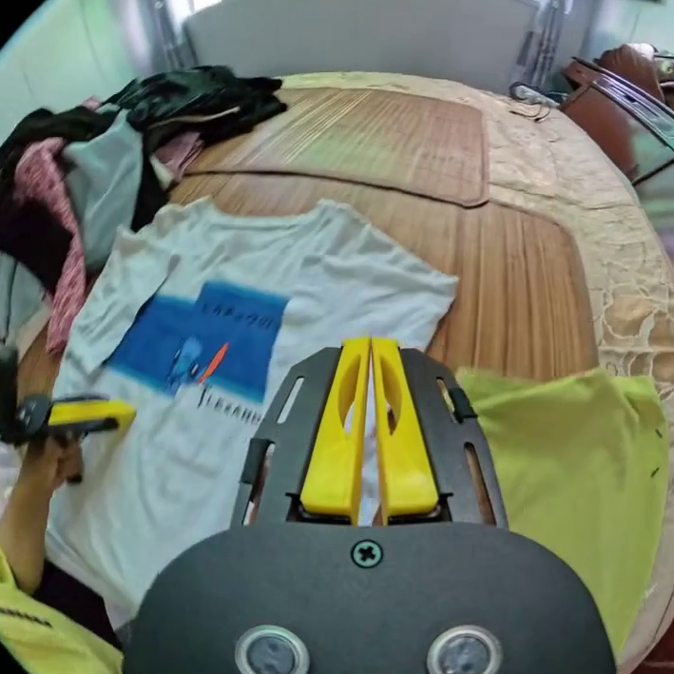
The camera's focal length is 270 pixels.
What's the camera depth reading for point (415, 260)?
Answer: about 0.345 metres
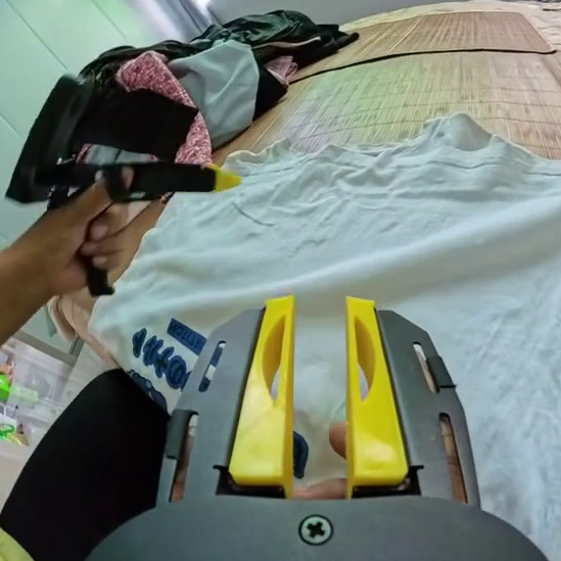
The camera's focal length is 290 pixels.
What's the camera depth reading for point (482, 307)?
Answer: about 0.156 metres
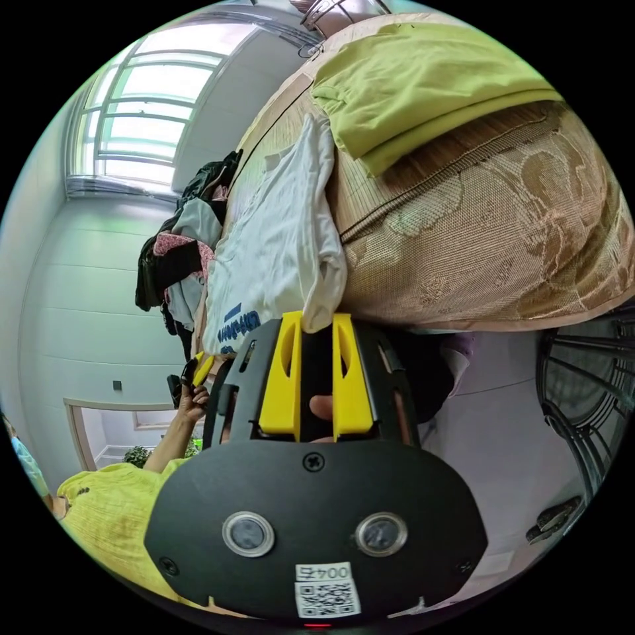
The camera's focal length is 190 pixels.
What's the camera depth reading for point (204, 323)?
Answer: about 0.802 metres
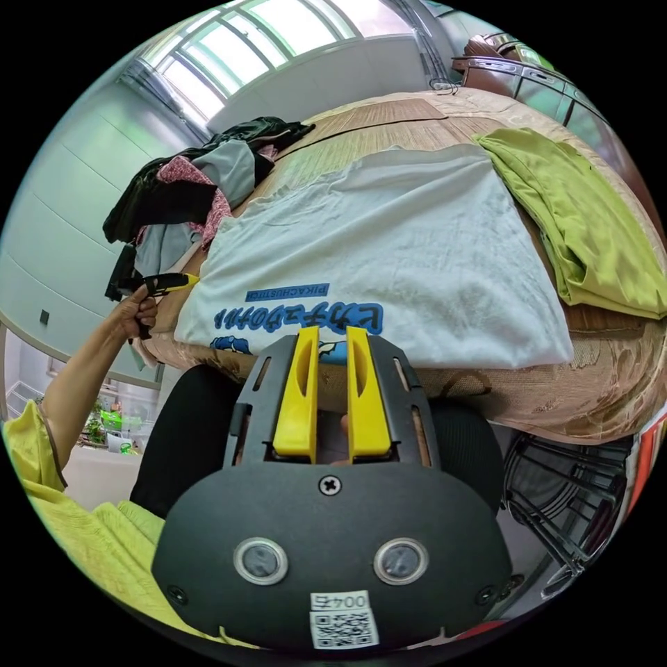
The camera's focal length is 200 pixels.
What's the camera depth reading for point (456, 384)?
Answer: about 0.151 metres
